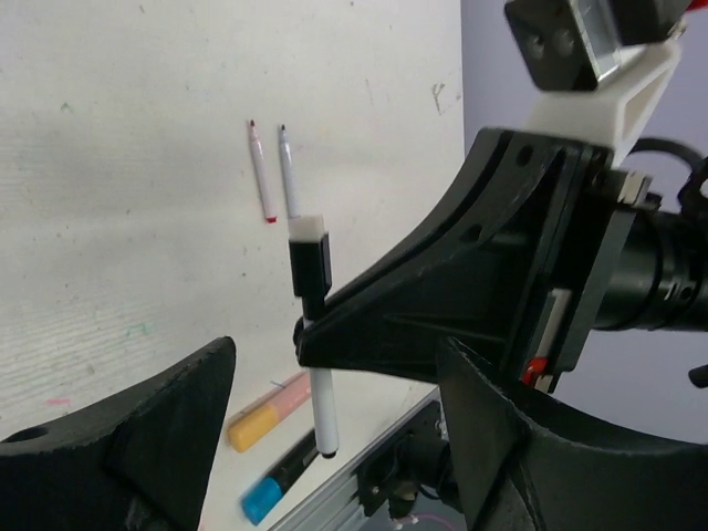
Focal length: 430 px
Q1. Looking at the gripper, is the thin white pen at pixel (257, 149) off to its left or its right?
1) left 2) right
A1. 1

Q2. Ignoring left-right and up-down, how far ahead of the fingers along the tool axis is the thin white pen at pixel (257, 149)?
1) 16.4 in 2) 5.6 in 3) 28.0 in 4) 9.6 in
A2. 4

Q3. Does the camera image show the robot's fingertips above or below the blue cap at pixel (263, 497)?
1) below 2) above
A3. 2

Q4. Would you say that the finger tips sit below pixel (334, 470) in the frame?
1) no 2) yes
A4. 1

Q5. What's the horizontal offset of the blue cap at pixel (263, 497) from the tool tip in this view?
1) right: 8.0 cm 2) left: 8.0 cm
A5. 2

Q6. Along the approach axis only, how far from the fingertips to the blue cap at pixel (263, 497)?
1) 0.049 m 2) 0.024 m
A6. 2

